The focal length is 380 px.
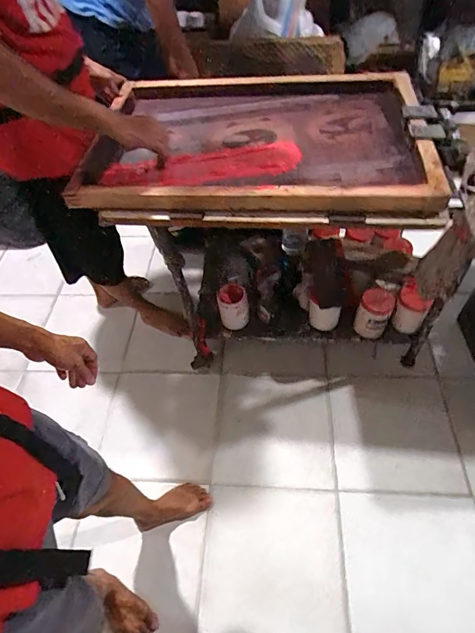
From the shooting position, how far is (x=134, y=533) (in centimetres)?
115.4

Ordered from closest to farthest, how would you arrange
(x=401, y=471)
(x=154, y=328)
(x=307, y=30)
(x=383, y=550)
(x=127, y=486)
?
1. (x=127, y=486)
2. (x=383, y=550)
3. (x=401, y=471)
4. (x=154, y=328)
5. (x=307, y=30)

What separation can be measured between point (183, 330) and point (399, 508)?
3.249 feet

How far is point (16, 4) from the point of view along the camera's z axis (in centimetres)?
79.9

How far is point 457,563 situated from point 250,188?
3.845ft

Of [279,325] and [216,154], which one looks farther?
[279,325]

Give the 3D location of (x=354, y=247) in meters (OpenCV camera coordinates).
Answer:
(0.426, -0.250, 1.394)

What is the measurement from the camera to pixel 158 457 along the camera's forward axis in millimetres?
1306

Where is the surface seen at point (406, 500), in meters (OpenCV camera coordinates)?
(0.517, 0.564, 1.175)

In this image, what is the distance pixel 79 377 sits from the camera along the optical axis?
0.662 meters

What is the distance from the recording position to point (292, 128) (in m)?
1.110

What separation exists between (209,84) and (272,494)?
1334 mm

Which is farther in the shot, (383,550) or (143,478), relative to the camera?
(143,478)

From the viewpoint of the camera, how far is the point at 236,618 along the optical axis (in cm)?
103.1

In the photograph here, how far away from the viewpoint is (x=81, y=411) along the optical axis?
140.4 cm

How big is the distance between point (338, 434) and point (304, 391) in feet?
0.636

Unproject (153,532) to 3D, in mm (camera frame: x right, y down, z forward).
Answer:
(-252, 651, 1153)

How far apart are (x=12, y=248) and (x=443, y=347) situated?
6.990 ft

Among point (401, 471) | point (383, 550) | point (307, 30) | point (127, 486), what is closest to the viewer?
point (127, 486)

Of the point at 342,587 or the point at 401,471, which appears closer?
the point at 342,587

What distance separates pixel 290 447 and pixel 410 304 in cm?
61.7

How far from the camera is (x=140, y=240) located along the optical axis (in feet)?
6.200

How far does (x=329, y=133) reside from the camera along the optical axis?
107.6 cm
